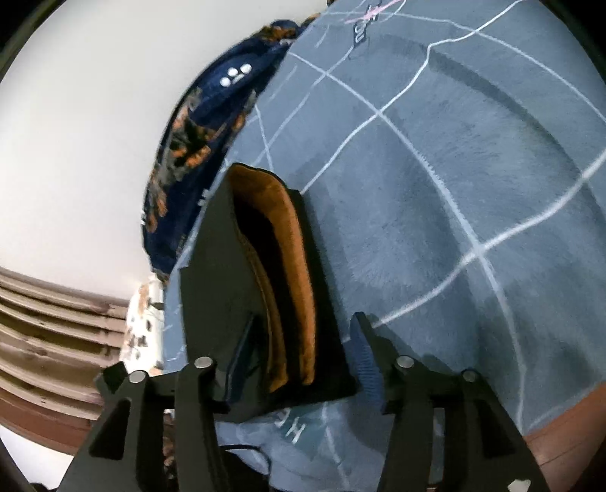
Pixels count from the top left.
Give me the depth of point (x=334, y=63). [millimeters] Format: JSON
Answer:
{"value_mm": 194}
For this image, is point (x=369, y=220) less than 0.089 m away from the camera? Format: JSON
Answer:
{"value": false}
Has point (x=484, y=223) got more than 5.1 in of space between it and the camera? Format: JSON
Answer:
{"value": false}
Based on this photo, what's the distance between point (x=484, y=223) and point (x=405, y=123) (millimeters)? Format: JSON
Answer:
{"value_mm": 82}
